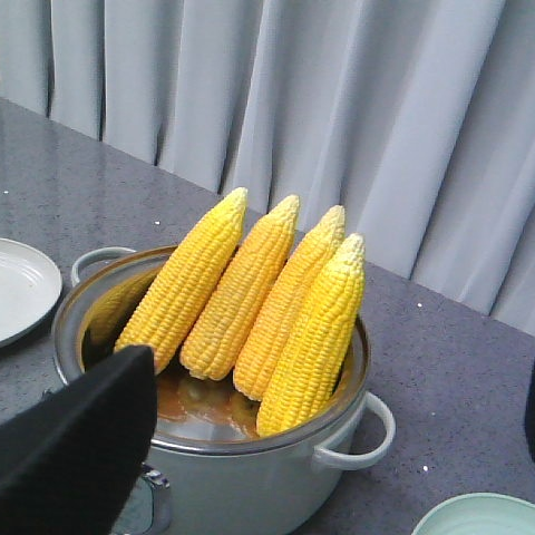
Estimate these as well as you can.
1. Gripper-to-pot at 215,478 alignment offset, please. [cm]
8.0 cm left and 18.5 cm down
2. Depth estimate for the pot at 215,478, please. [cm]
34.4 cm
